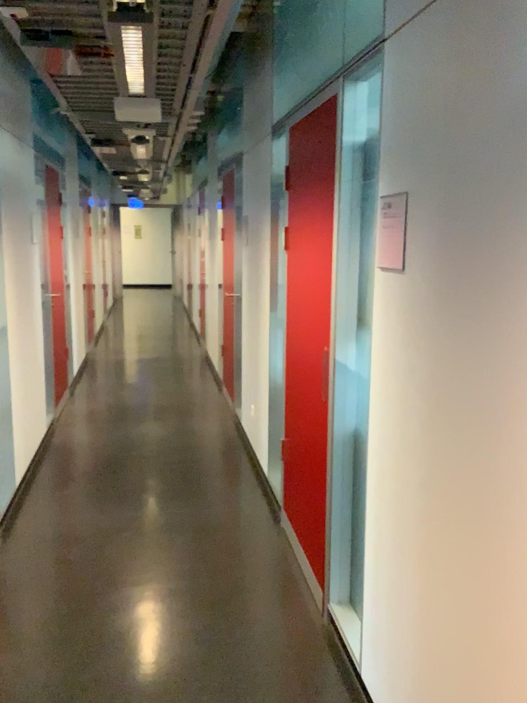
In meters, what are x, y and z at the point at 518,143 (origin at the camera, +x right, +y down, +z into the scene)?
(0.48, -0.39, 1.34)

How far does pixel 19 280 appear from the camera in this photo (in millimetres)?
4239

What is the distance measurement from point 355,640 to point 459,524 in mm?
1049

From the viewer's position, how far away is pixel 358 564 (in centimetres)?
246

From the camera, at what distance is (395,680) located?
2.10 metres

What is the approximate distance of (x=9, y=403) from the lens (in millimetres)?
3949

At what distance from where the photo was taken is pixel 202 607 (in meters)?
3.04

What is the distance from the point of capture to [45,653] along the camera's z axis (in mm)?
2693

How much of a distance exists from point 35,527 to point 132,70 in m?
2.41

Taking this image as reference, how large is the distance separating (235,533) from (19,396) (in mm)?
1536

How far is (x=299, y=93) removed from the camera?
13.4 ft

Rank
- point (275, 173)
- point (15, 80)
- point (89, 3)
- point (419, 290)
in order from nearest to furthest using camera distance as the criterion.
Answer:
point (419, 290) < point (89, 3) < point (275, 173) < point (15, 80)

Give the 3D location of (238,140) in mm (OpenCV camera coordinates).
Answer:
(-165, -1424, 4813)

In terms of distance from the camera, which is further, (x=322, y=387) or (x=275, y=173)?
(x=275, y=173)

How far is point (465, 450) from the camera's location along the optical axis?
160cm

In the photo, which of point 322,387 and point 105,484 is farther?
point 105,484

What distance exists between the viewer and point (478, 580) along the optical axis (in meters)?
1.54

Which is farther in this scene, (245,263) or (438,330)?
(245,263)

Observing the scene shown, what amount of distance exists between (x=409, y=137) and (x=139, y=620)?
2161mm

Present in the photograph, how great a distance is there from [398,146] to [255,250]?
2559 mm

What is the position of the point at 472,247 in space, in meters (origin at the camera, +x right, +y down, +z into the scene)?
(0.45, -0.23, 1.55)

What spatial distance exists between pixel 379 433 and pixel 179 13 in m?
1.54

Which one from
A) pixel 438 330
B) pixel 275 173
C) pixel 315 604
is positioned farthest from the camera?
pixel 275 173
